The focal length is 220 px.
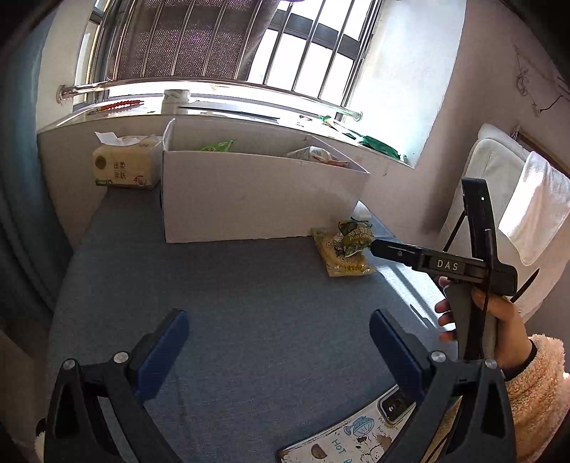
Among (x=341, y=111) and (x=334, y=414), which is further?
(x=341, y=111)

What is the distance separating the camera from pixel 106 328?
0.15m

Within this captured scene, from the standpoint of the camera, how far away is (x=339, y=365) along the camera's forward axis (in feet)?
0.62

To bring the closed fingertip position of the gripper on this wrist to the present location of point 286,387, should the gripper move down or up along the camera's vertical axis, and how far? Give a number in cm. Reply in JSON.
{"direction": "down", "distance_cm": 8.6}

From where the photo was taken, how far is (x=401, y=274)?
0.34 metres

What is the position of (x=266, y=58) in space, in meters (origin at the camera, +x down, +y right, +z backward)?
(-0.760, -0.057, -0.640)

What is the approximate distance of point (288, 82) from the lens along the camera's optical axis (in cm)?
72.8

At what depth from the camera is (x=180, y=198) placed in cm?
21.9

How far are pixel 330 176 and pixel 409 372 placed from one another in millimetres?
256

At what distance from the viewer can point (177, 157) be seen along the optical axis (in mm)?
187

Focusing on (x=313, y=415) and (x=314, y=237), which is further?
(x=314, y=237)

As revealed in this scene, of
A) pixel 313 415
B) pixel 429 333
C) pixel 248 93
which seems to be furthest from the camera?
pixel 248 93

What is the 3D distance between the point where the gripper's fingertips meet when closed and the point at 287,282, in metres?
0.13

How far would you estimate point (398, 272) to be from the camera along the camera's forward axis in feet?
1.10

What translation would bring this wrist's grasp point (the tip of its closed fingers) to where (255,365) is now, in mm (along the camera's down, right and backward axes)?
(69, -21, -40)

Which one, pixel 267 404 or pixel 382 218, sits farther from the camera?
pixel 382 218

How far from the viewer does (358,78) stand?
0.82 meters

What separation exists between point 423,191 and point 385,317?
90.1 centimetres

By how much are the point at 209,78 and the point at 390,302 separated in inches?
36.15

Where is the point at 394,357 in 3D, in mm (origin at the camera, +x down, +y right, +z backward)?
(48, 50, -77)

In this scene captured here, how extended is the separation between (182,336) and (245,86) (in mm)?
916

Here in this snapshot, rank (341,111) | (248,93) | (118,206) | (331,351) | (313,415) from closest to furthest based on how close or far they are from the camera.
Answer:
(313,415) < (331,351) < (118,206) < (248,93) < (341,111)

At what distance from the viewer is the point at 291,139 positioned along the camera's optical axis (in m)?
0.42

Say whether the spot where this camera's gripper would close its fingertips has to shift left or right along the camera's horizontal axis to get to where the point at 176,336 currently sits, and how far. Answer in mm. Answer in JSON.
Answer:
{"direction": "left", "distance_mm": 49}

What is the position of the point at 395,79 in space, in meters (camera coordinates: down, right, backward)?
(-0.725, 0.495, -0.637)

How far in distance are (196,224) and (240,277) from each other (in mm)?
84

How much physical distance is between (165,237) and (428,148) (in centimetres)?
84.8
